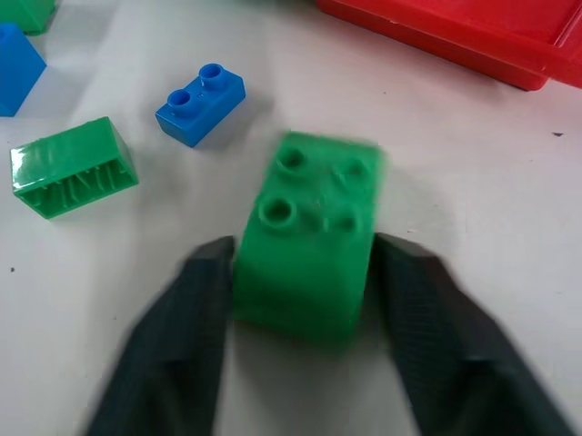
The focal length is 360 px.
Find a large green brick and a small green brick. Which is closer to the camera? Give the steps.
Large green brick: at (309, 232), depth ≈ 9.0 cm
Small green brick: at (72, 178), depth ≈ 12.0 cm
Comparison: 9.0 < 12.0
Answer: large green brick
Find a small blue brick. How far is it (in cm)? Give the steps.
Location: (201, 103)
Edges: (168, 134), (231, 73)
Size in the image = sqrt((231 - 168)^2 + (134 - 73)^2) = 88 px
Real size ≈ 3.5 cm
Depth = focal length * real size / size in the image = 360 * 3.5 / 88 = 14.3 cm
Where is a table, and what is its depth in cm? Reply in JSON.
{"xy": [509, 163], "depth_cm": 12.2}
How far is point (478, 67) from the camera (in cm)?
14.3
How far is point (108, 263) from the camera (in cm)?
11.6
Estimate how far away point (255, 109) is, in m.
0.146
